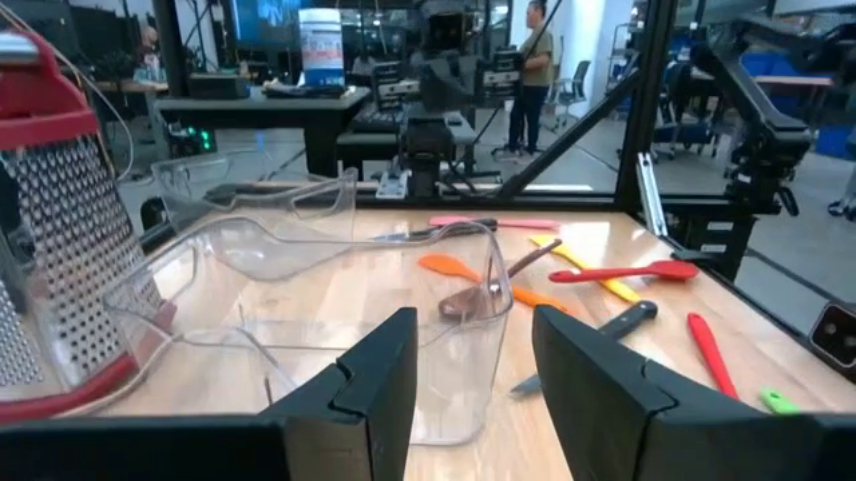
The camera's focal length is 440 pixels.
Input: Q: how far are the fingertips from the brown-handled utensil at (459, 305)?
a. 34.6 centimetres
b. 65.6 centimetres
Output: a. 34.6 centimetres
